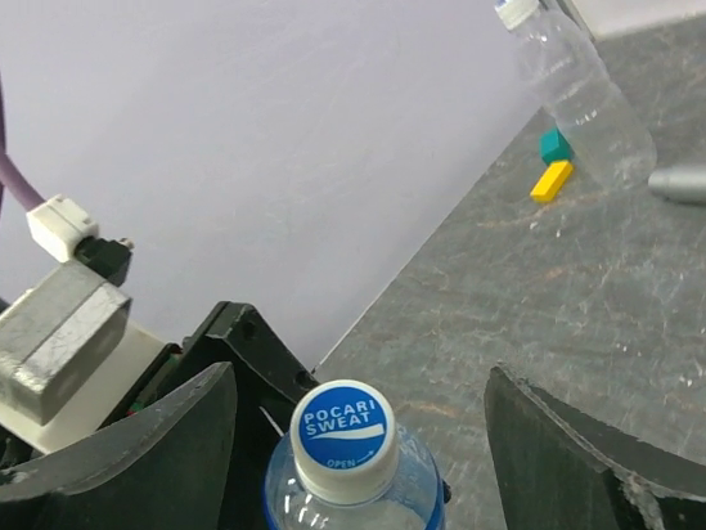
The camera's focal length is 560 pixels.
Q: If the bottle at (563, 71) were slid right in the camera's view with the gripper held still, would the two get closer?
[1] no [2] yes
A: 1
Q: To push the white cap at (343, 418) away from the bottle at (563, 71), which side of the white cap at (343, 418) does my hand go on, left or right, from the camera's view?
[1] right [2] left
A: 1
Q: Does the white cap at (343, 418) fall short of being as close to the camera as the bottle at (563, 71)?
[1] no [2] yes
A: 1
